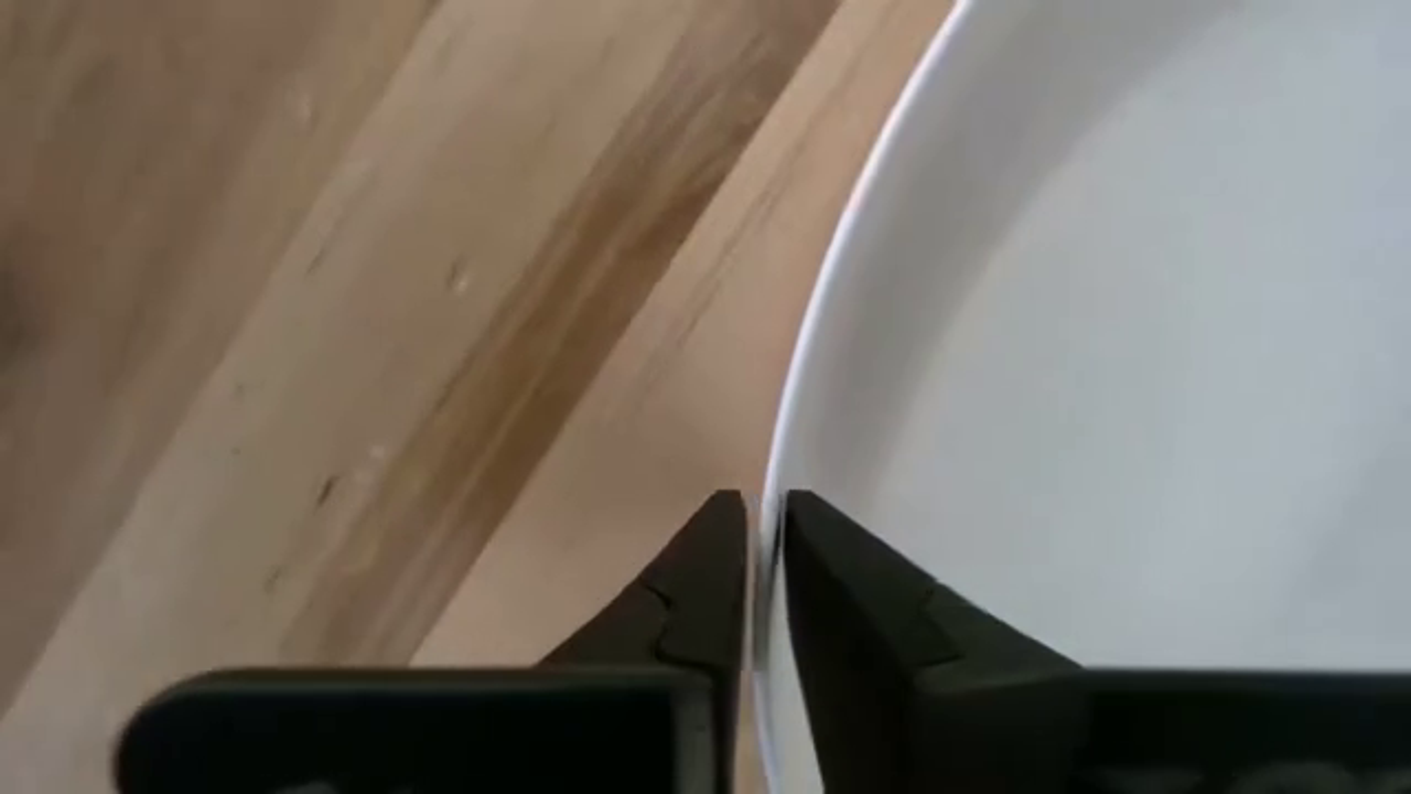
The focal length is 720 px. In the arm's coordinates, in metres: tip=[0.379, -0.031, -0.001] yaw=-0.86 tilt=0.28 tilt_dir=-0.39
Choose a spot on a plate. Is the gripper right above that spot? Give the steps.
Plate: at (1094, 411)
Going straight down, the gripper lands at: (753, 501)
Gap right in the picture ≈ 0.067 m
Gap up in the picture ≈ 0.012 m
Picture right, in the arm's axes = (cos(yaw), sin(yaw)) = (cos(-0.86), sin(-0.86)) = (0.652, -0.758)
Picture up, in the arm's axes = (-sin(yaw), cos(yaw)) = (0.758, 0.652)
Move = gap right × picture right + gap up × picture up = 0.067 × (0.652, -0.758) + 0.012 × (0.758, 0.652) = (0.053, -0.043) m
Goal = tip + move = (0.379, -0.031) + (0.053, -0.043) = (0.432, -0.074) m
Distance to move = √(0.053² + (-0.043)²) = 0.068 m
Lined up (within 0.02 m)? 0.068 ≥ 0.02, so no
